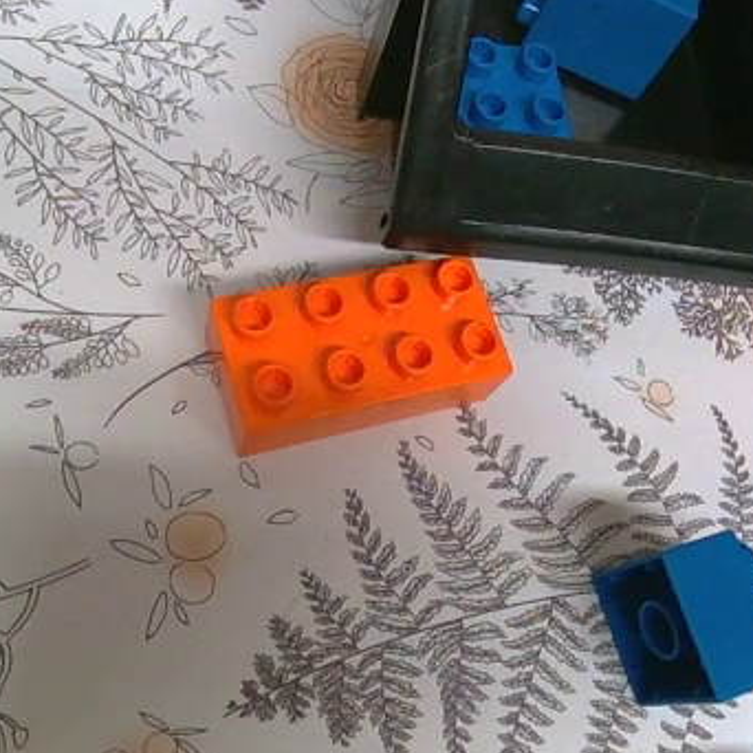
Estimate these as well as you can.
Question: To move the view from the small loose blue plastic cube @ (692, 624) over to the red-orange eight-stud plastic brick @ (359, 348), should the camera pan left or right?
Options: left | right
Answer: left

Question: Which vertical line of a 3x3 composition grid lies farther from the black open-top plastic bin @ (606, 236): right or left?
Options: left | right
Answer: left

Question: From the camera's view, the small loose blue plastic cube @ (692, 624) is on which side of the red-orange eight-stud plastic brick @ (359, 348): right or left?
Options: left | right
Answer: right

